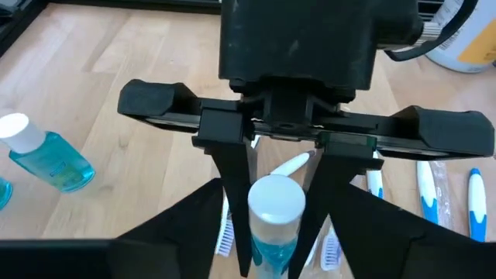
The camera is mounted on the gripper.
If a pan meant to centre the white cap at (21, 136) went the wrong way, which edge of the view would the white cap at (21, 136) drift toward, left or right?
Left
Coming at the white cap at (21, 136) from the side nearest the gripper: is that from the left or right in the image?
Right
